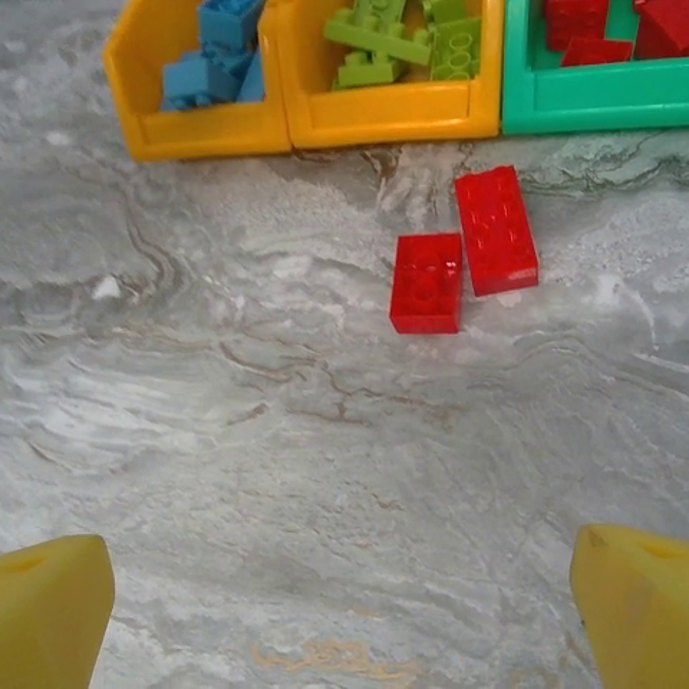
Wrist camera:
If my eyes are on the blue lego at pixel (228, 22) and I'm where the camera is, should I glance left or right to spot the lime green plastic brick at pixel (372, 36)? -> right
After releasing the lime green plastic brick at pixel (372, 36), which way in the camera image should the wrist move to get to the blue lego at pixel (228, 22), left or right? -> left
